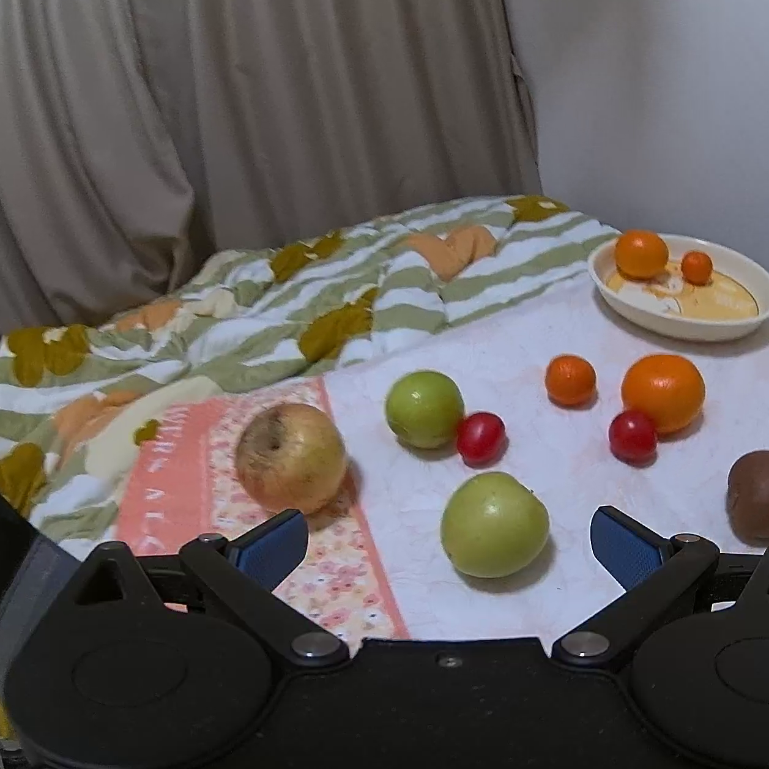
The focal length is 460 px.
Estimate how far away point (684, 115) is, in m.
0.775
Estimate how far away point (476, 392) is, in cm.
35.0
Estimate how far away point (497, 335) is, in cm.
40.5
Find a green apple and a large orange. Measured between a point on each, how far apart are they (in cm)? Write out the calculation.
Green apple: pixel (493, 522), depth ~ 21.0 cm
Large orange: pixel (639, 252), depth ~ 41.8 cm
Gap across the image ~ 27.3 cm
Depth gap = 41.8 - 21.0 = 20.8 cm
Total distance = sqrt(gap across the image**2 + depth gap**2) = sqrt(27.3**2 + 20.8**2) = 34.3 cm
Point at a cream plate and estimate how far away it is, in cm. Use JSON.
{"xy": [635, 307], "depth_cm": 35.1}
